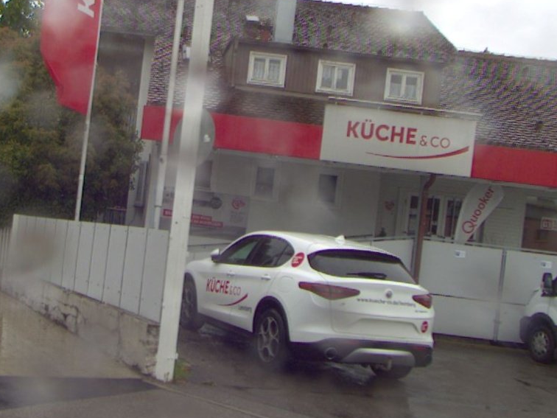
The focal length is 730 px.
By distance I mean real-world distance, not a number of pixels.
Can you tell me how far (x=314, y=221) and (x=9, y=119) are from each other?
7.20 m

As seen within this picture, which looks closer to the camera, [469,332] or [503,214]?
[469,332]

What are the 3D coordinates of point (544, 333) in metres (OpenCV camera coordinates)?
(4.49, 2.10, 13.82)

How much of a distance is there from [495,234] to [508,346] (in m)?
3.30

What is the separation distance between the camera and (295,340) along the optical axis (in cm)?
840

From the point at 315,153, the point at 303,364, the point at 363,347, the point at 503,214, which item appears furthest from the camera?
the point at 503,214

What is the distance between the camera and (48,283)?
10299 mm

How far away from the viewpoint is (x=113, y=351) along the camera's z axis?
25.9ft

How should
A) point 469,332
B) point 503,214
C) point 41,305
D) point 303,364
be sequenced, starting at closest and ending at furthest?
point 303,364 < point 41,305 < point 469,332 < point 503,214

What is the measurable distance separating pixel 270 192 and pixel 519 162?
5197 mm

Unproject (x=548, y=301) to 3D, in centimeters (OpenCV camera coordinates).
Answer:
(456, 156, 1385)

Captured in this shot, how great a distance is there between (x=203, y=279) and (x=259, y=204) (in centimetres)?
624

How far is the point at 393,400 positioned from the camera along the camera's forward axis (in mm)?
8305

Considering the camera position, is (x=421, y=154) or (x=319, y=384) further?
(x=421, y=154)

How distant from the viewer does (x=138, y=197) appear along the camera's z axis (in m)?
21.0

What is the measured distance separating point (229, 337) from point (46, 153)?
247 inches

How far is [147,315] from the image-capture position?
748 centimetres

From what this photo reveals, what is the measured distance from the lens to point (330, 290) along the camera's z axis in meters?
8.36

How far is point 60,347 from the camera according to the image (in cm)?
809

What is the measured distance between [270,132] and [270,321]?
5.55 metres

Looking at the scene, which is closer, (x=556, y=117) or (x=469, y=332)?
(x=469, y=332)

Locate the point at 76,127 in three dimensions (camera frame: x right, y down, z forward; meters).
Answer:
(-4.38, -1.71, 15.39)

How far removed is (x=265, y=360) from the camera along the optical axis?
355 inches
